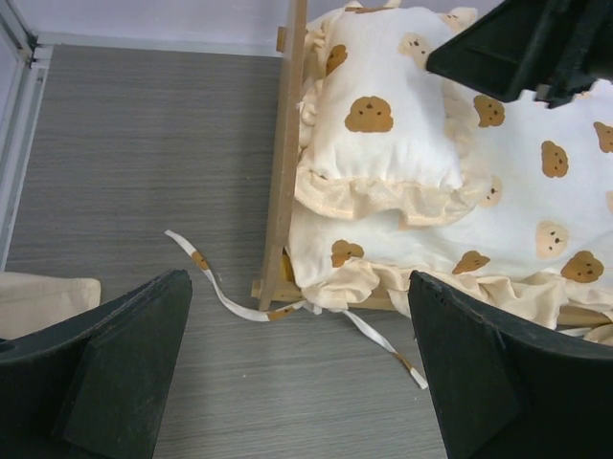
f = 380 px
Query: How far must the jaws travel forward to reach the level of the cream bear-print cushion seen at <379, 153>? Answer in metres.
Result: Approx. 0.175 m
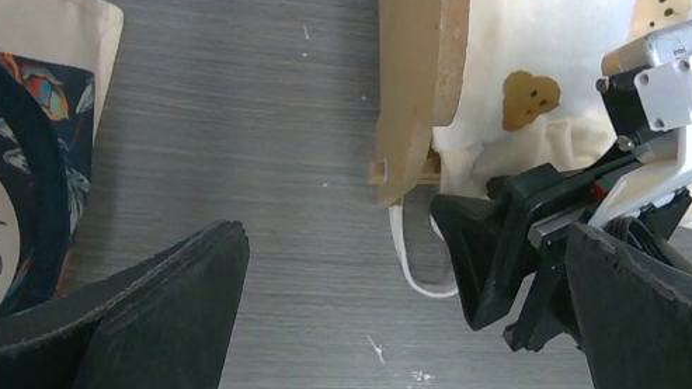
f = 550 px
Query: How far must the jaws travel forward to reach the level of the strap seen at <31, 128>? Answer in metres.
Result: Approx. 0.101 m
